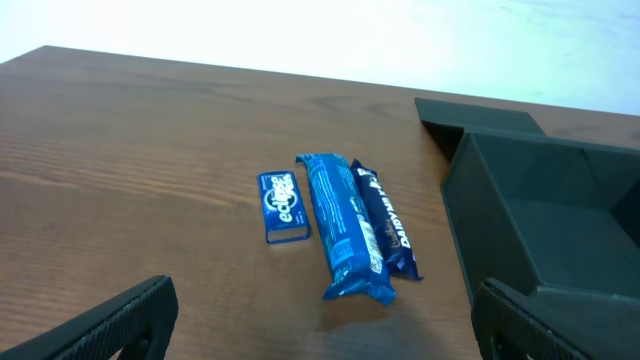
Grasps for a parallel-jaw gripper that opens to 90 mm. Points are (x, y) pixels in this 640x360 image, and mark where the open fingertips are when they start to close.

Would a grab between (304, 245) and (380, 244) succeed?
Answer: Yes

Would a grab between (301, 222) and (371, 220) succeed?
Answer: Yes

